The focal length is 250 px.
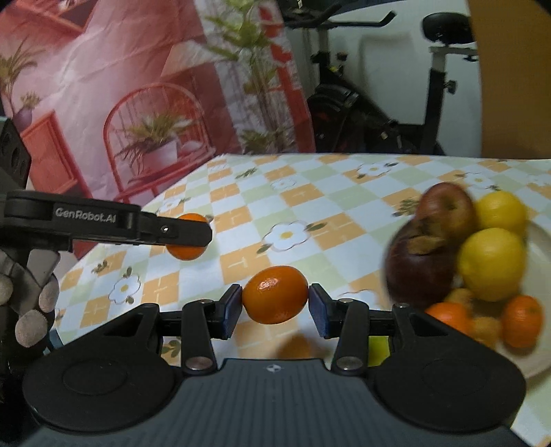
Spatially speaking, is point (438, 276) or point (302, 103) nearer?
point (438, 276)

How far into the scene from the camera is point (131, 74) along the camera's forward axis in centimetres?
71.7

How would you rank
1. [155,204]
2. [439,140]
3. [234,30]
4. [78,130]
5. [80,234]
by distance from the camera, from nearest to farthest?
[80,234], [155,204], [78,130], [234,30], [439,140]

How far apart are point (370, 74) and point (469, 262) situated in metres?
1.385

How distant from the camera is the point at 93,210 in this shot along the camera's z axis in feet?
0.332

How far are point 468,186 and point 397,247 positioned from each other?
0.231m

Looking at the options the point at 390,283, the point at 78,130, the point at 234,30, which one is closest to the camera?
the point at 390,283

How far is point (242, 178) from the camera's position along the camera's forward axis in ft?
1.658

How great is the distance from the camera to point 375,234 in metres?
0.269

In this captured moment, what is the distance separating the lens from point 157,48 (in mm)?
727

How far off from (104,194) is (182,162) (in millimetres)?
338

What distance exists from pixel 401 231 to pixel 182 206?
0.388 metres

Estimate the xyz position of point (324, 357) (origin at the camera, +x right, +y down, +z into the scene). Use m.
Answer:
(0.038, 0.097, 0.170)

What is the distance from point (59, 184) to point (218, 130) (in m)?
0.687

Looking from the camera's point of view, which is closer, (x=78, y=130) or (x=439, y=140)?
(x=78, y=130)

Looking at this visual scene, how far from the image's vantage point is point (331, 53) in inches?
39.97

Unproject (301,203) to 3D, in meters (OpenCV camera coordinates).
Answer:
(0.040, -0.032, 0.365)

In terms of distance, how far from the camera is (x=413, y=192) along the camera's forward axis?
31.4 cm

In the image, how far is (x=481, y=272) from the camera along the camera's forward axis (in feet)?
0.431

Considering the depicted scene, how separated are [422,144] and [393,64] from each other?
0.505m

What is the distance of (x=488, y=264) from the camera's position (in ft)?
0.419

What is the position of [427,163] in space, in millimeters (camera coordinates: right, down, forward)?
(263, -107, 374)

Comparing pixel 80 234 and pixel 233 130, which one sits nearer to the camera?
pixel 80 234
